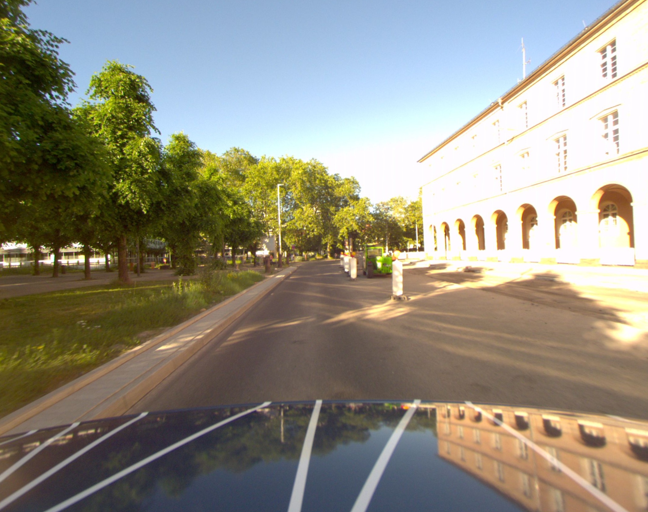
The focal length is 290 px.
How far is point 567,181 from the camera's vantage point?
18.8m

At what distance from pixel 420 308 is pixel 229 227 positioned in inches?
937

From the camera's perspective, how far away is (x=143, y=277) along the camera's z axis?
70.5ft

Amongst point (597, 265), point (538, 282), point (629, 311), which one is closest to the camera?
point (629, 311)

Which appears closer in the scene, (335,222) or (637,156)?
(637,156)

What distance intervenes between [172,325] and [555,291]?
1349cm

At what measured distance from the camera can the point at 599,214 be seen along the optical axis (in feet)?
66.1

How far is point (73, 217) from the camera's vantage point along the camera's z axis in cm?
1141

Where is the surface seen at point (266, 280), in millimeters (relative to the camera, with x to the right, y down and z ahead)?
(-3014, 1268, 15045)

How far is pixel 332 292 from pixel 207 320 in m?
6.08

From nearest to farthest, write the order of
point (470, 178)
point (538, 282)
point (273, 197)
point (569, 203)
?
point (538, 282) → point (569, 203) → point (470, 178) → point (273, 197)

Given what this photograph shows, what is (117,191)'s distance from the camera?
1158cm

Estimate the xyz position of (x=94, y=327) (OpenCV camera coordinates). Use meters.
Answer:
(-5.12, 1.60, 6.40)

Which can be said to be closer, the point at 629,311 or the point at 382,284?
the point at 629,311

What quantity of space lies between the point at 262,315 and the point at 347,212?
136 feet

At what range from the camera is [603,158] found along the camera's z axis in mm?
16991

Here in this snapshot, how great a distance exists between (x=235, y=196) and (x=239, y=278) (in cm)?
1651

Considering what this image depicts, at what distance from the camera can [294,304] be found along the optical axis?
9291 mm

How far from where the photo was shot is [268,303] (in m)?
9.53

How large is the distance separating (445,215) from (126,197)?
31655 mm

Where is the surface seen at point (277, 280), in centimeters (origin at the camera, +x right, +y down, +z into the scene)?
(-254, 132, 1591)

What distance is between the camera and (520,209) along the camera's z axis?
23.3 m
